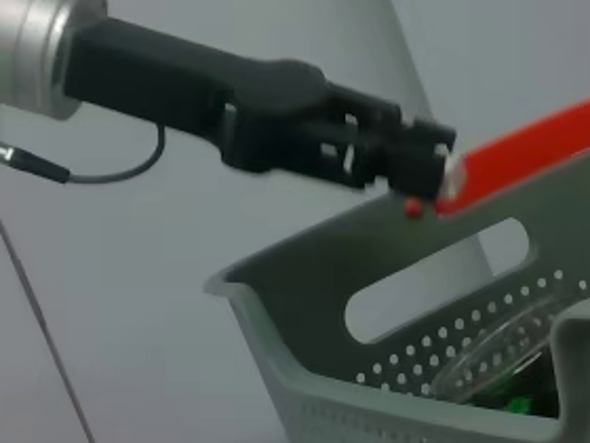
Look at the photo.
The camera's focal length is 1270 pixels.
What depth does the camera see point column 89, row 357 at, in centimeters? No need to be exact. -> About 88 cm.
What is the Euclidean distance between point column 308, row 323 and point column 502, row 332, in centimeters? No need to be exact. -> The distance is about 11 cm.
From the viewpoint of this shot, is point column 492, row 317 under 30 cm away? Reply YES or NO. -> NO
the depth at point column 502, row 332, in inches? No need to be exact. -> Depth: 25 in.
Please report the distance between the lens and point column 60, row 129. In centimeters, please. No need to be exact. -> Approximately 87 cm.
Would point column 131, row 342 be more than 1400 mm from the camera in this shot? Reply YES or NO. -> NO
